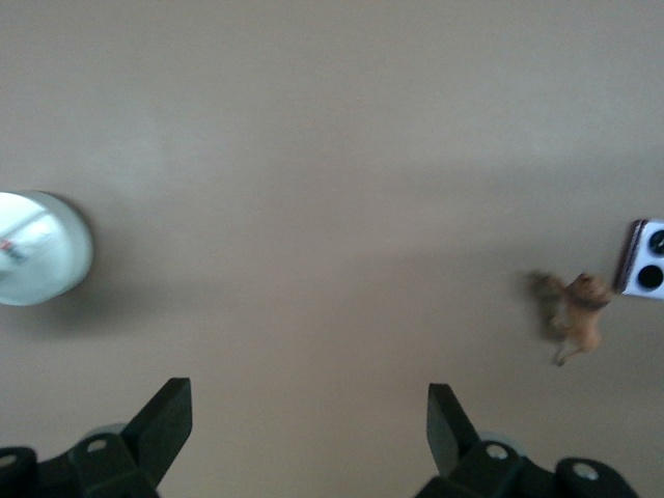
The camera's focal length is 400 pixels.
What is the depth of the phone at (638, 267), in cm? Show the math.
True size: about 8.4 cm
Edge pixels: (638, 220), (638, 296)
Size in pixels = 296 - 220 = 76 px
Depth = focal length * true size / size in pixels = 400 * 8.4 / 76 = 44.2 cm
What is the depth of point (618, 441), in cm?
50.1
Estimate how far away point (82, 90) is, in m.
0.404
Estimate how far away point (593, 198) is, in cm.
43.9
